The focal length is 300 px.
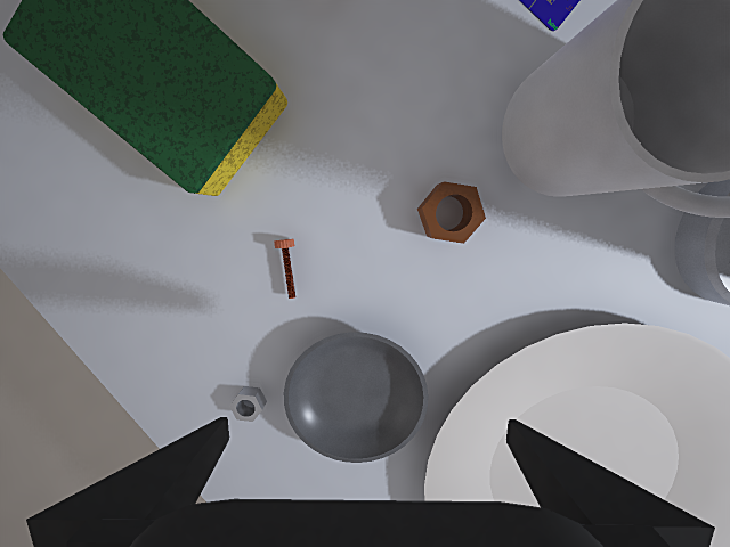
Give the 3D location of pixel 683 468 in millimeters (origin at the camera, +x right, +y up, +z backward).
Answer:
(229, -140, -216)

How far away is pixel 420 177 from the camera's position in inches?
7.22

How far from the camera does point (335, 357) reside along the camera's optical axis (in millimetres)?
201

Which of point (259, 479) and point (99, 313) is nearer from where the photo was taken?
point (99, 313)

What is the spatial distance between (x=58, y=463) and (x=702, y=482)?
1674 mm

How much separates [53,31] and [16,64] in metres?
0.059

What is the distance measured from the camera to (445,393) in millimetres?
211

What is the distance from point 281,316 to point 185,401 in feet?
0.311

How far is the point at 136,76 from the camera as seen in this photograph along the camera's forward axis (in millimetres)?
146

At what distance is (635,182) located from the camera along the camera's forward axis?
0.122 metres

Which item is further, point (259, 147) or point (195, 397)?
point (195, 397)

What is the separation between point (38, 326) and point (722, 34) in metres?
1.505

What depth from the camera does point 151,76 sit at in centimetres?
14.6

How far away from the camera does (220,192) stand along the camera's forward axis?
0.598ft

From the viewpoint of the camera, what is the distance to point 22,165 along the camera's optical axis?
18.3 centimetres

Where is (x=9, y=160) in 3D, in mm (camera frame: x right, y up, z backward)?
(-215, 69, -182)
